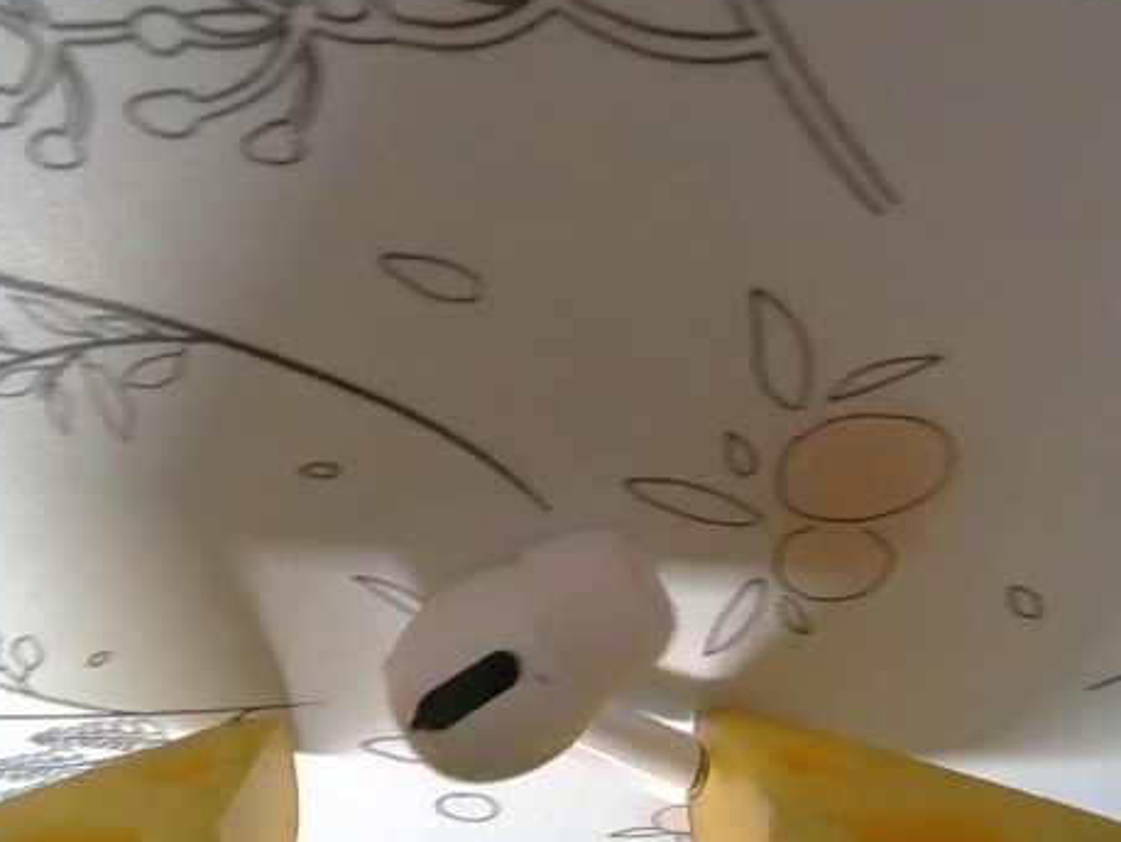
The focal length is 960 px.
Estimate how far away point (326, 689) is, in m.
0.091
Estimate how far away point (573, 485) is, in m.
0.074
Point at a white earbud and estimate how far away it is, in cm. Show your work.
Position in the image: (505, 671)
Edges: (394, 715), (657, 659)
Span in pixels = √((657 − 394)² + (715 − 659)²) = 269 px
Physical span ≈ 2.2 cm
Distance = focal length × physical span ÷ span in pixels = 960 × 2.2 ÷ 269 = 7.9 cm
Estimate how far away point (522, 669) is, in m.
0.073
